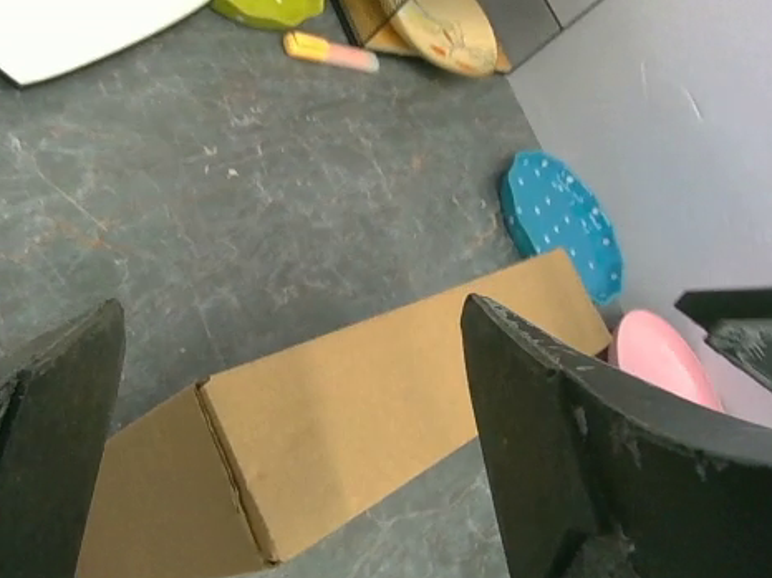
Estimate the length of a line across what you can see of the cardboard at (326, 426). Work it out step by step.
Physical size: about 5.9 cm
Opposite edges: (293, 348), (363, 511)
Size in pixels = sqrt((363 - 293)^2 + (511 - 348)^2) = 177 px
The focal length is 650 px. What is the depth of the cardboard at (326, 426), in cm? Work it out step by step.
Depth = focal length * physical size / size in pixels = 650 * 5.9 / 177 = 21.7 cm
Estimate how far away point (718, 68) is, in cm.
71.7
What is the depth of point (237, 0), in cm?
59.5
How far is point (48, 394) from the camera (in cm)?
10.4
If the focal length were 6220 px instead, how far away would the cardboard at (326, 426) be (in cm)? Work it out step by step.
Depth = focal length * physical size / size in pixels = 6220 * 5.9 / 177 = 207.3 cm
